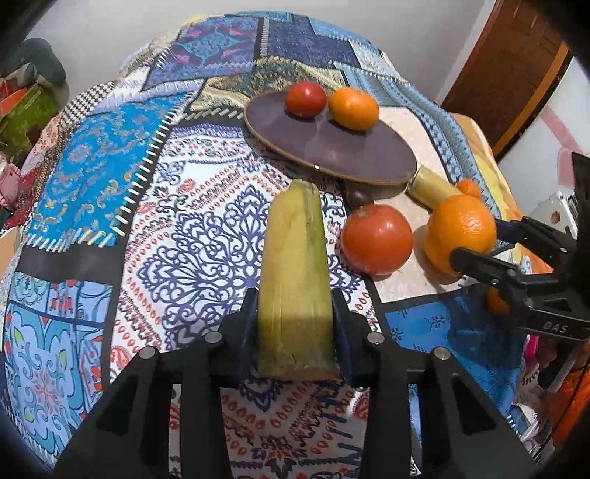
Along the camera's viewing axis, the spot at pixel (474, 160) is 25.5 centimetres out.
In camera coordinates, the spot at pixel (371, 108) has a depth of 22.4 centimetres.
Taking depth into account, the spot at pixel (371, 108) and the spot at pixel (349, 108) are 2.8 centimetres apart.
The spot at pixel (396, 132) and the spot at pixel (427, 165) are 5.9 centimetres apart.
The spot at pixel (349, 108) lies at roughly 22.1 centimetres from the camera.
